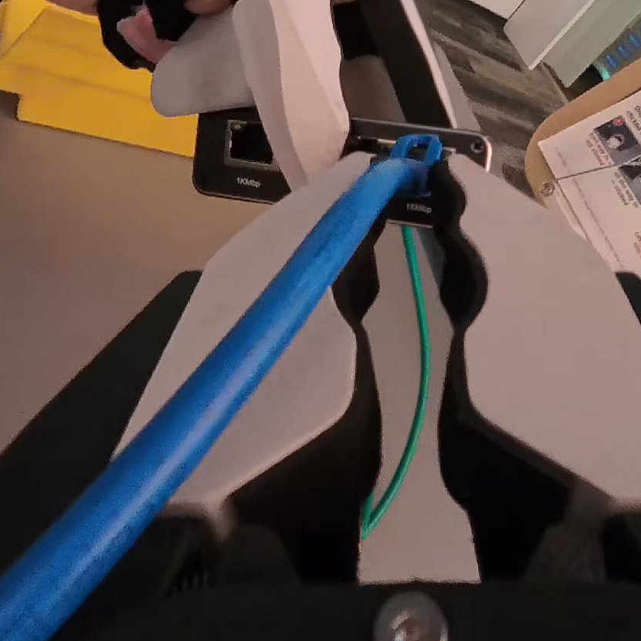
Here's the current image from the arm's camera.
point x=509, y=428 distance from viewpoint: 3 in
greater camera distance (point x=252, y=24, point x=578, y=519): Point x=252, y=24
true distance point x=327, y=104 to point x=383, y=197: 2 in
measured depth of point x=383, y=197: 4 in
